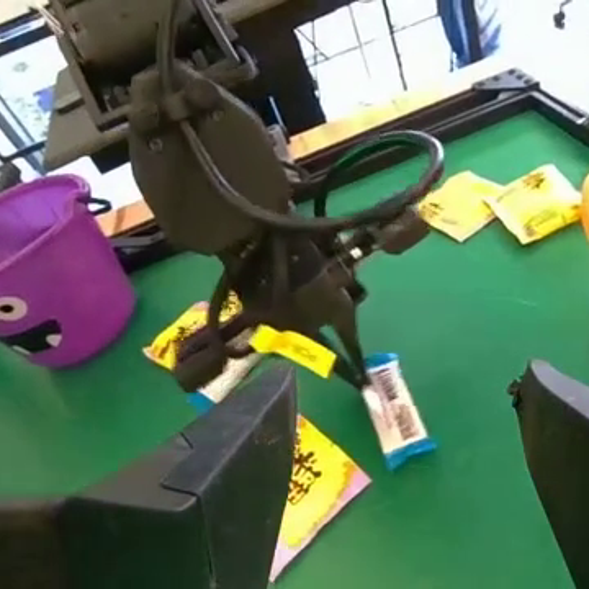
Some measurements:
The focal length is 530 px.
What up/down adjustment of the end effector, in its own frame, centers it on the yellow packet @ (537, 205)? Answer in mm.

The up/down offset of the yellow packet @ (537, 205) from the tool axis, in the tool frame, is 35mm down.

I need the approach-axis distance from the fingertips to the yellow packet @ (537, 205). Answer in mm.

Roughly 367mm ahead of the tips.

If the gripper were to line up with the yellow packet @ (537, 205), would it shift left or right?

My answer: right.

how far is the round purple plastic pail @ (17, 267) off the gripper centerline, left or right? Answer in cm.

Roughly 28cm to the left for the round purple plastic pail @ (17, 267).

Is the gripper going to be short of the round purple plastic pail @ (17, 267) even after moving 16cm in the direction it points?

yes

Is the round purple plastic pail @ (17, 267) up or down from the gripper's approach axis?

For pointing at the round purple plastic pail @ (17, 267), the required vertical shift in gripper coordinates is down.

